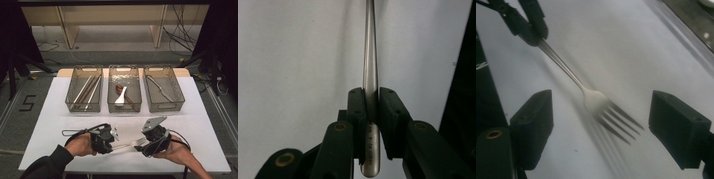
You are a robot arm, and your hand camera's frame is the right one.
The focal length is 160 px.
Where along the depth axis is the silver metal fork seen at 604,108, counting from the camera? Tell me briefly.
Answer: About 187mm.
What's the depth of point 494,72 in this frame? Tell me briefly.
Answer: Point 494,72 sits about 198mm away.
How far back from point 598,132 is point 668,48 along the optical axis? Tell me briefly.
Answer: by 41mm
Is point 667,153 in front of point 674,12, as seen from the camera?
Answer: yes
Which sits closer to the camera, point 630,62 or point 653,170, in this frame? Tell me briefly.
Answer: Closer: point 653,170
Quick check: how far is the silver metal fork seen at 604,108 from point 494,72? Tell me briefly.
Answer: About 145mm.
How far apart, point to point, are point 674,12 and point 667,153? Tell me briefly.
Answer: 191mm
